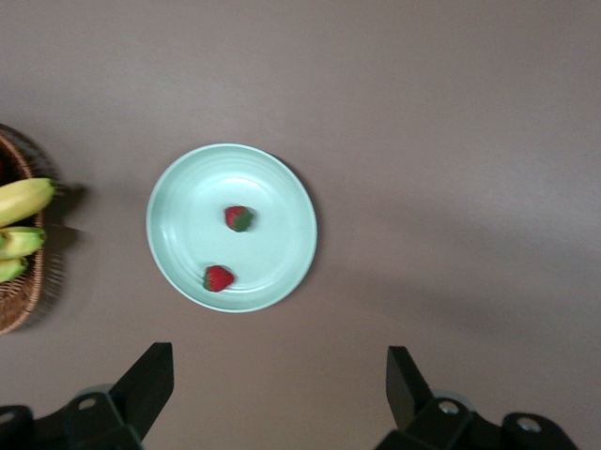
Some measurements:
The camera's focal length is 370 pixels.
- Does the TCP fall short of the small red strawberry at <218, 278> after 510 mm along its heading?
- No
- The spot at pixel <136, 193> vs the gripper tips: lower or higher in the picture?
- Higher
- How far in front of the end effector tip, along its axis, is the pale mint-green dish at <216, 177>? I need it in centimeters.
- 27.2 cm
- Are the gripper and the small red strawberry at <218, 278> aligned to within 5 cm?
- No
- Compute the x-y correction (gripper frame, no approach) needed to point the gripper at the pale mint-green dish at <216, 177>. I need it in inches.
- Left 3.6 in, then up 3.9 in
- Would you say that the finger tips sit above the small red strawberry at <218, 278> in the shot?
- No
